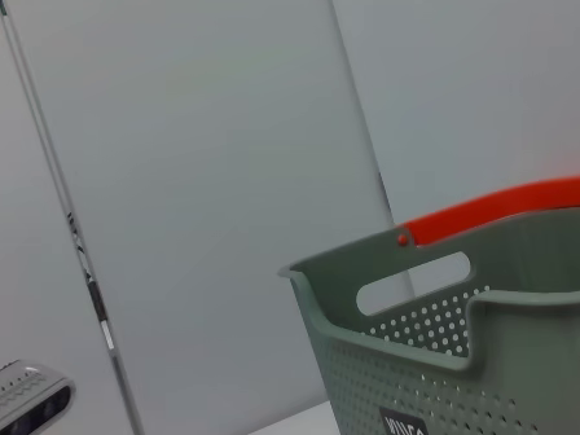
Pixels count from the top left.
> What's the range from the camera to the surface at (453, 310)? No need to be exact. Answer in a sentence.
The z-distance from the camera to the surface at (453, 310) is 0.68 metres.
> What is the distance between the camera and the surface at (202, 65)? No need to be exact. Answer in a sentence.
The depth of the surface at (202, 65) is 0.90 metres.
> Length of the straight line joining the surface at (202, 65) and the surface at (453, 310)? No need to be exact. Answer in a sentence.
The direct distance between the surface at (202, 65) and the surface at (453, 310) works out to 0.41 metres.
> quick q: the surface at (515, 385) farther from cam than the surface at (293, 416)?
no
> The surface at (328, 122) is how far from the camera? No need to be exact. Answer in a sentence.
From the lens, the surface at (328, 122) is about 0.95 metres away.
